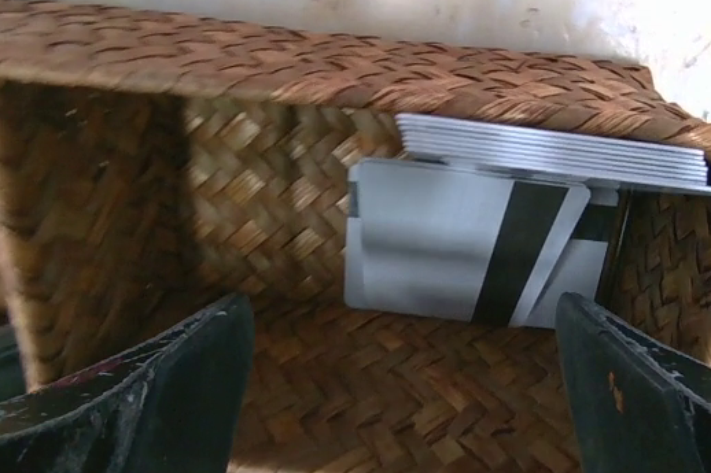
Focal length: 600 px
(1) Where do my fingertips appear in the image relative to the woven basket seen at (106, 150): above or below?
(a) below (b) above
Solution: a
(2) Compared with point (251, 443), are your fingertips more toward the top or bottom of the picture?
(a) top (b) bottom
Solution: a
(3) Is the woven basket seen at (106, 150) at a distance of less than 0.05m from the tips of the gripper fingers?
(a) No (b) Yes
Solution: a
